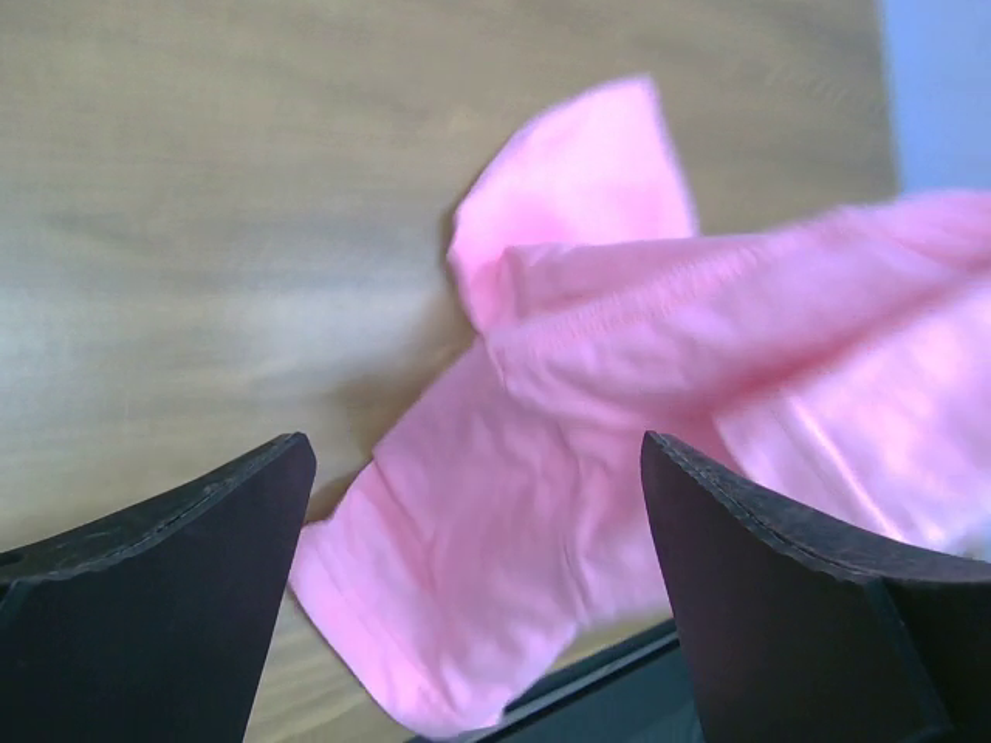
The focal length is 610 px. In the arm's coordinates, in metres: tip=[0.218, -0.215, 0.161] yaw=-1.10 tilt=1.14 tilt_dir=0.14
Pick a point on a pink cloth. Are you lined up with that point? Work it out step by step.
Pink cloth: at (431, 592)
Going straight down, the gripper lands at: (295, 457)
Error right in the picture ≈ 0.058 m
Error up in the picture ≈ -0.061 m
Picture right, in the arm's axes = (cos(yaw), sin(yaw)) = (cos(-1.10), sin(-1.10)) = (0.454, -0.891)
Picture up, in the arm's axes = (-sin(yaw), cos(yaw)) = (0.891, 0.454)
Move = error right · picture right + error up · picture up = 0.058 · (0.454, -0.891) + (-0.061) · (0.891, 0.454) = (-0.028, -0.079) m
New position = tip + move = (0.218, -0.215) + (-0.028, -0.079) = (0.190, -0.294) m
Distance to move = √((-0.028)² + (-0.079)²) = 0.084 m
Lined up (within 0.02 m)? 0.084 ≥ 0.02, so no
